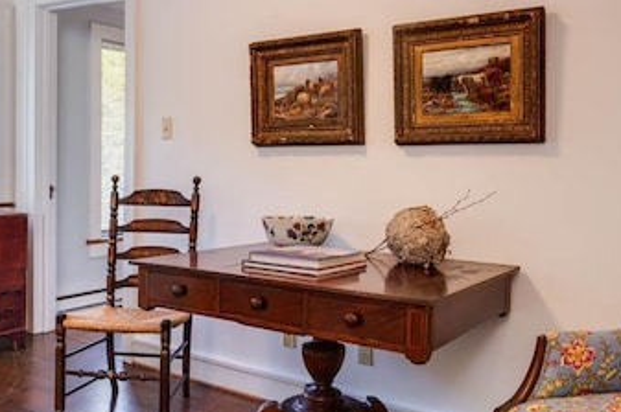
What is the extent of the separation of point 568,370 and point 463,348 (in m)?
0.69

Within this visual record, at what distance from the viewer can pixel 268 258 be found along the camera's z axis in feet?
6.91

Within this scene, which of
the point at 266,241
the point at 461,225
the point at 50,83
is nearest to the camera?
the point at 461,225

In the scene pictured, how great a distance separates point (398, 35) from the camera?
2463 millimetres

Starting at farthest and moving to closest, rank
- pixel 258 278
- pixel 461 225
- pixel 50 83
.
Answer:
1. pixel 50 83
2. pixel 461 225
3. pixel 258 278

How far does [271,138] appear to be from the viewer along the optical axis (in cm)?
285

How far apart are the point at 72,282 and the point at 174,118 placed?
1850mm

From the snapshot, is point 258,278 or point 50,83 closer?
point 258,278

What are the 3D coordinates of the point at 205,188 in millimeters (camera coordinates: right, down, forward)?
(-502, -88, 3136)

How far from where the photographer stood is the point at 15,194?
158 inches

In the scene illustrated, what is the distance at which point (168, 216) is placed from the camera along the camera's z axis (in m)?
3.33

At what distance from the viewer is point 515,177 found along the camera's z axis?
2311 millimetres

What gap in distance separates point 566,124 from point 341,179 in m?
0.91

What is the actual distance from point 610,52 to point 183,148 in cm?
195

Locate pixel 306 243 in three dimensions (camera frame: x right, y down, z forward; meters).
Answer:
(-0.01, 0.14, 2.56)

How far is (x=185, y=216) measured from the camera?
10.7 ft

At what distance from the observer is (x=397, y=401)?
2.63 meters

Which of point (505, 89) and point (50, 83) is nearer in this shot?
point (505, 89)

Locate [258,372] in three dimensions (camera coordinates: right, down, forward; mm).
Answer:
(-231, 740, 3003)

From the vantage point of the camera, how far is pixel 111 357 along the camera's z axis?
3.10 m

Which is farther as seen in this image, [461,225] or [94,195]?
[94,195]

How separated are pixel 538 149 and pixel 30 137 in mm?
2966

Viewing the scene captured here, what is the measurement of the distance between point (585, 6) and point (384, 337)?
1284mm
